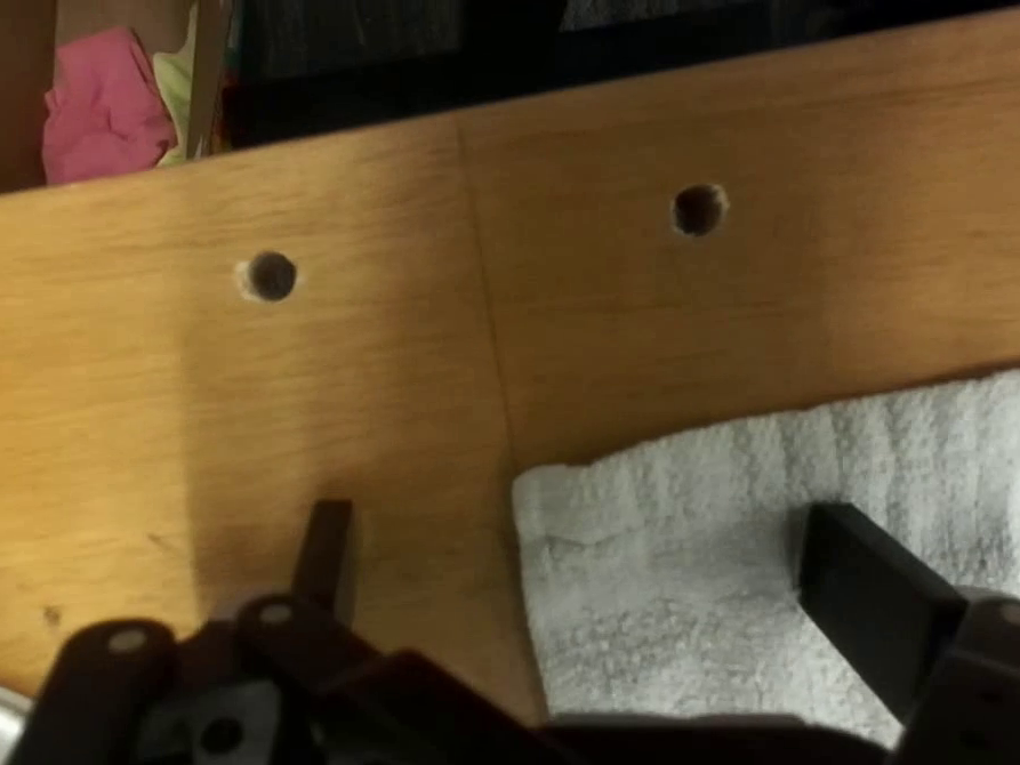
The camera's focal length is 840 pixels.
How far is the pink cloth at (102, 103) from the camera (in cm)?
103.7
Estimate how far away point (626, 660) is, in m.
0.166
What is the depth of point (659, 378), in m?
0.160
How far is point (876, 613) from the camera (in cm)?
13.5
